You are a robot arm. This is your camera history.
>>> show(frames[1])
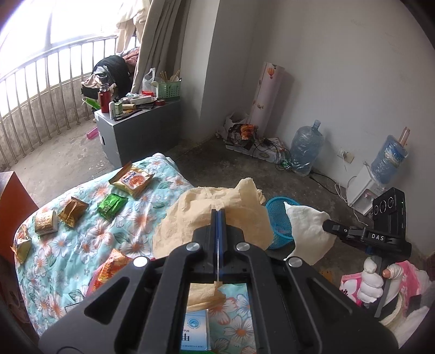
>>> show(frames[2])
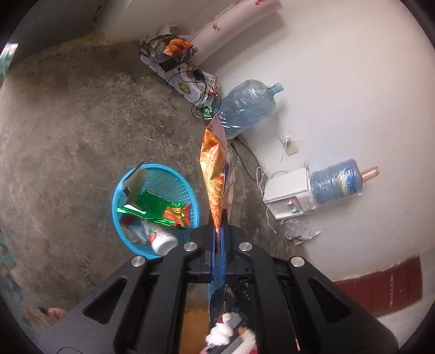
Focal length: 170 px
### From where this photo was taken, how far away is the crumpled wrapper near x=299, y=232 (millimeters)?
1307 mm

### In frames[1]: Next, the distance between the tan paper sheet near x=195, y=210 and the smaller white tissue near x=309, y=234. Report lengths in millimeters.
183 mm

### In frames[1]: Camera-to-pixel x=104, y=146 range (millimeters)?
1028 mm

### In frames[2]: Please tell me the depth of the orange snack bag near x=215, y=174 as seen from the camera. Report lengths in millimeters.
114 mm

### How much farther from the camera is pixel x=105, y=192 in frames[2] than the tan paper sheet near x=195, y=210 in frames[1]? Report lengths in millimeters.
350 mm

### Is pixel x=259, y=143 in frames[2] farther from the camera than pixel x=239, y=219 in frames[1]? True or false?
True

